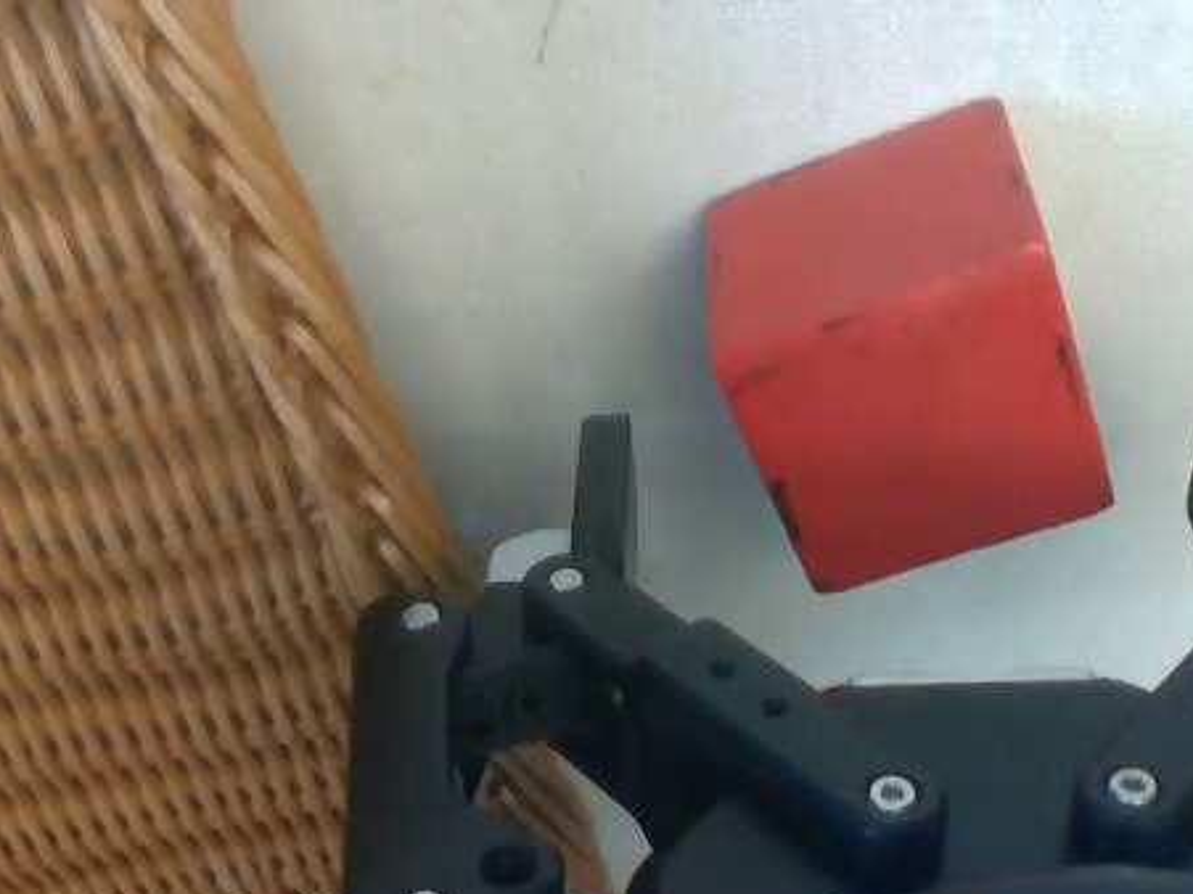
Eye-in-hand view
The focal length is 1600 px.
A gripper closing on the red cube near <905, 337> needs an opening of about 4.7 centimetres.
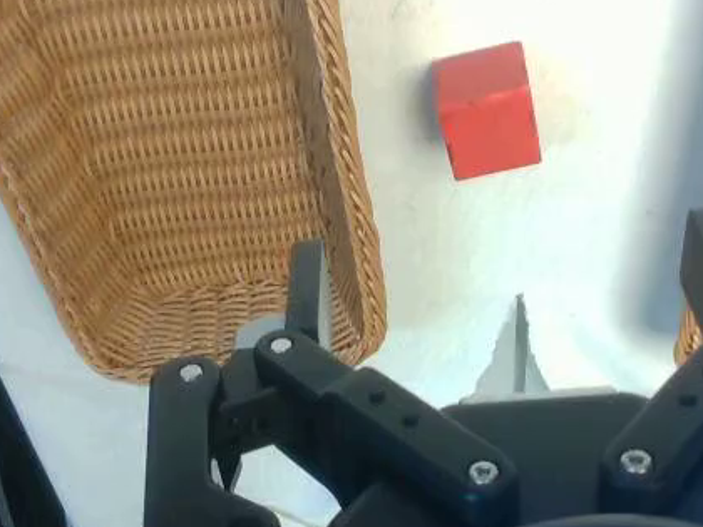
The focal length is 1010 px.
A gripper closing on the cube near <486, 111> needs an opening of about 5.1 centimetres.
